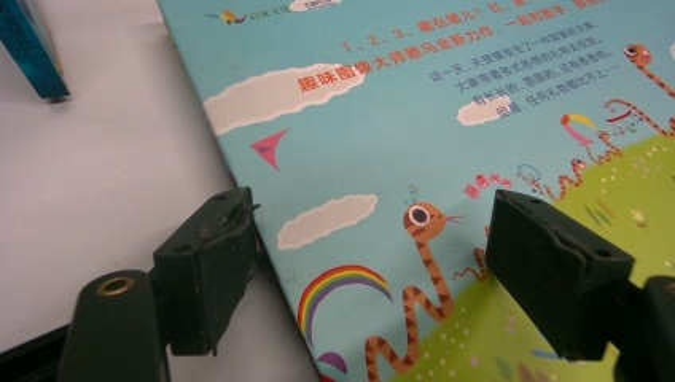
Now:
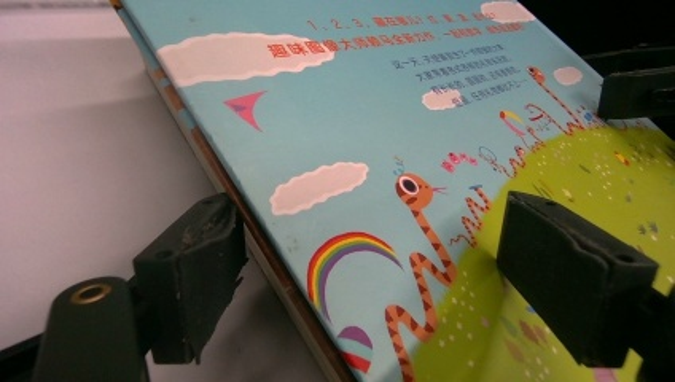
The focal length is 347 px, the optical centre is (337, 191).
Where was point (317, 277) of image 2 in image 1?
moved
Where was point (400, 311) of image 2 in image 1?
moved
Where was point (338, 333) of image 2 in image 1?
moved
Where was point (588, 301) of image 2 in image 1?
on the gripper
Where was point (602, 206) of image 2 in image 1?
out of view
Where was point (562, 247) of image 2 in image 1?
on the gripper
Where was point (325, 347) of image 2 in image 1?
on the gripper
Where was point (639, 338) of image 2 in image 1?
on the gripper
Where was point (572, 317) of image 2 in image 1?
on the gripper
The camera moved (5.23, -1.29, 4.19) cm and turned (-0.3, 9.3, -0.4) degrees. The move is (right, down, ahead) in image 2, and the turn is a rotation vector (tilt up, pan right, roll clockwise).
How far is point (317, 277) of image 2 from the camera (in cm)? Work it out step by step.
Match in image 1: it moved, so can't triangulate
Depth ≈ 7.8 cm
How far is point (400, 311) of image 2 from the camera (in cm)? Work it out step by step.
Match in image 1: it moved, so can't triangulate
Depth ≈ 8.1 cm
